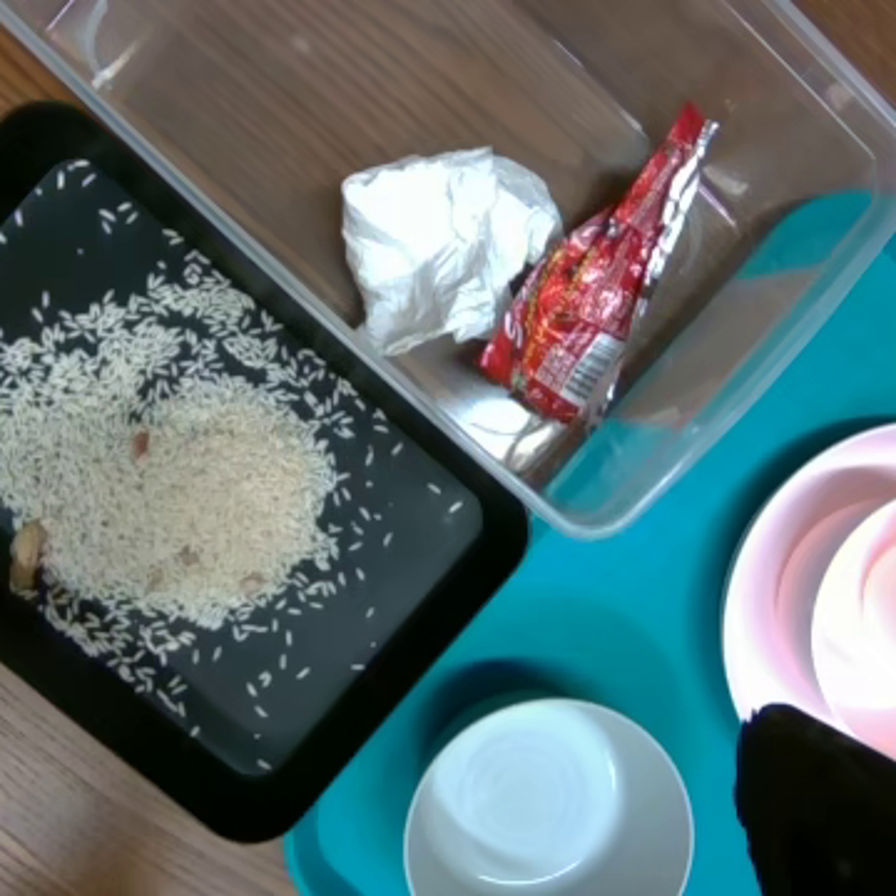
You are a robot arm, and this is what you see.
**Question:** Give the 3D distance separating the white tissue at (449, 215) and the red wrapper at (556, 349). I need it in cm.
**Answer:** 6.9

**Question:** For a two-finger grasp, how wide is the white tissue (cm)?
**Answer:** 8.6

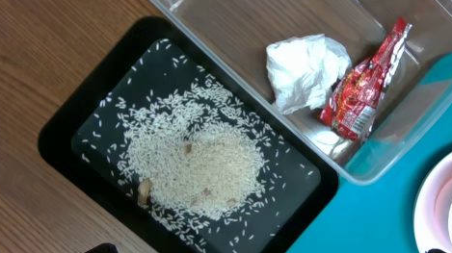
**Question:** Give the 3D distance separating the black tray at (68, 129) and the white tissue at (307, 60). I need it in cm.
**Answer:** 26.6

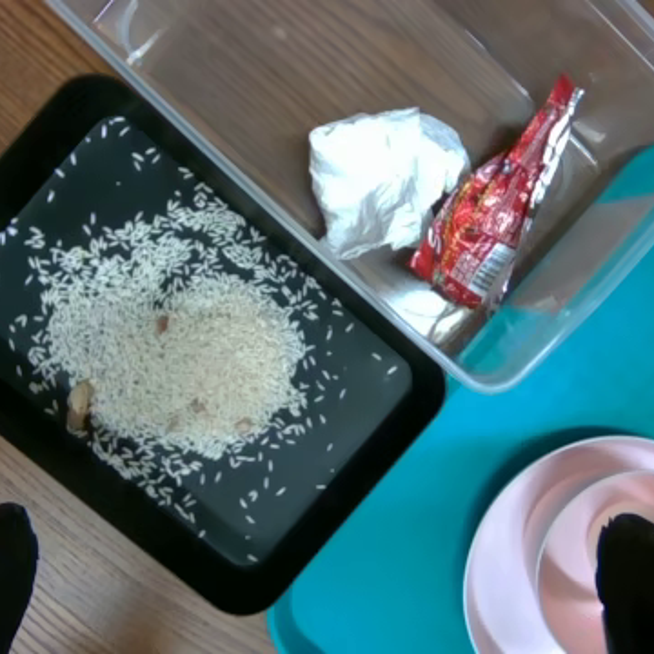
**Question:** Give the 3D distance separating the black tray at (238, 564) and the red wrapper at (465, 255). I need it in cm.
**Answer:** 23.2

